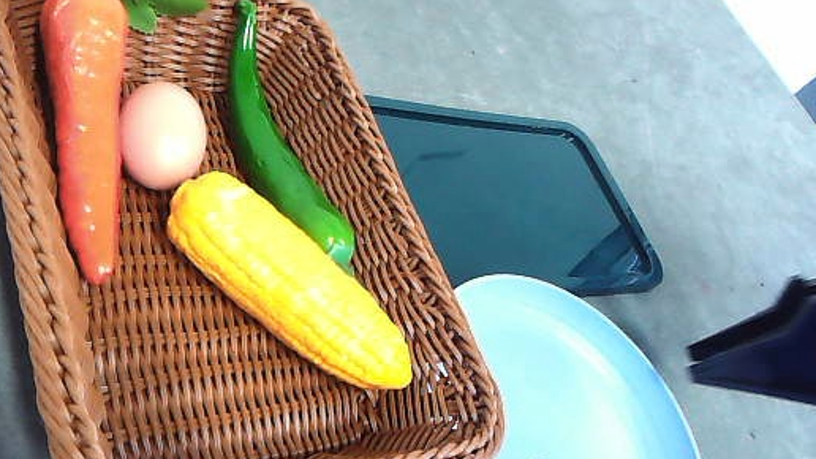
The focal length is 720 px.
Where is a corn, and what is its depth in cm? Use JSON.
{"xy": [239, 241], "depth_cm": 31.9}
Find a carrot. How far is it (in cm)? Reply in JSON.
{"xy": [86, 21], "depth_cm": 32.6}
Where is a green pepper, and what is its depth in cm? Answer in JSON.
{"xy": [271, 166], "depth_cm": 37.9}
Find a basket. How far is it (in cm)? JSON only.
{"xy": [162, 385], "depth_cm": 31.4}
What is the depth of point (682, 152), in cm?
71.1
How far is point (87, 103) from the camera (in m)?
0.32
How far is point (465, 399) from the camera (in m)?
0.34
